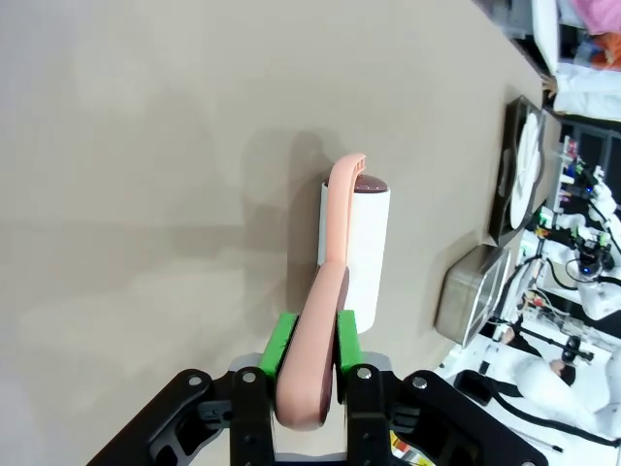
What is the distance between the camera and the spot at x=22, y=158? 10.4 centimetres
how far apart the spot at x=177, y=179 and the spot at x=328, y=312 9.4 centimetres
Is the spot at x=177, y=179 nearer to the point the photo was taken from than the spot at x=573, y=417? Yes
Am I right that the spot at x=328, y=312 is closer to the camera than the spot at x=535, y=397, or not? Yes
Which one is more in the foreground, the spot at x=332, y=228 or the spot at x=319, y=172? The spot at x=332, y=228
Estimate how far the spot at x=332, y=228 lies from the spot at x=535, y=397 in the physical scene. 93.2 centimetres
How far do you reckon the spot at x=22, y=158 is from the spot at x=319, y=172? 17.5 centimetres
